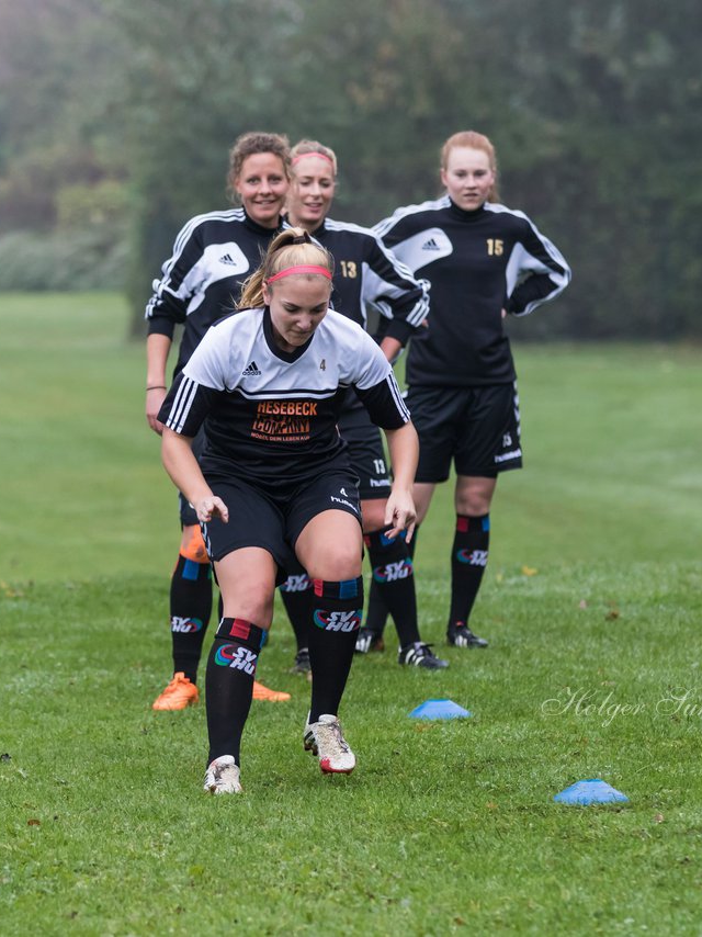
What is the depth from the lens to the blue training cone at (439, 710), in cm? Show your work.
Edges: (408, 715), (470, 713)
Physical size across the view ~ 23.3 cm
Size in pixels = sqrt((470 - 408)**2 + (715 - 713)**2) = 62 px
Focal length ~ 3630 px
Distance from the camera = focal length * physical size / size in pixels = 3630 * 23.3 / 62 = 1364.2 cm
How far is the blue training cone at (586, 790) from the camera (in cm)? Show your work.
Edges: (553, 800), (625, 795)
Physical size across the view ~ 22.0 cm
Size in pixels = sqrt((625 - 553)**2 + (800 - 795)**2) = 72 px
Distance from the camera = focal length * physical size / size in pixels = 3630 * 22.0 / 72 = 1109.2 cm
